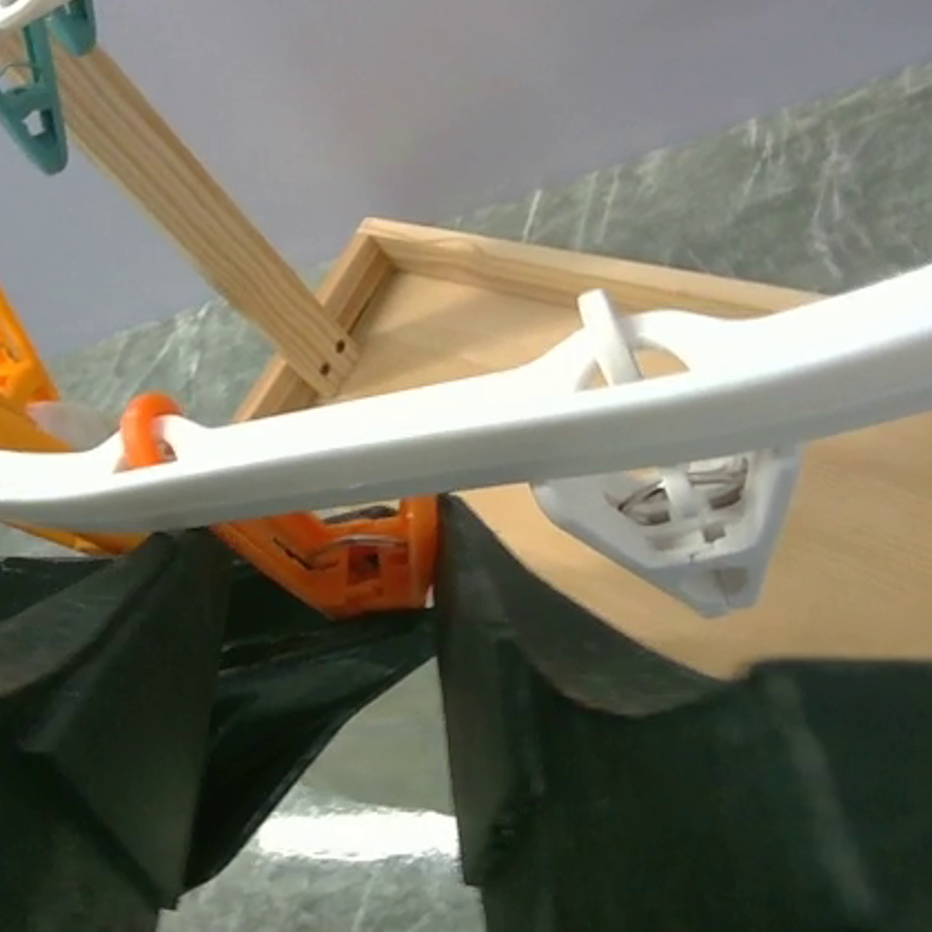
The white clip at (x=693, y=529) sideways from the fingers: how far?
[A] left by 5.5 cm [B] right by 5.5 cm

[B] right by 5.5 cm

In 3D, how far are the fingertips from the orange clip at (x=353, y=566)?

1.2 cm

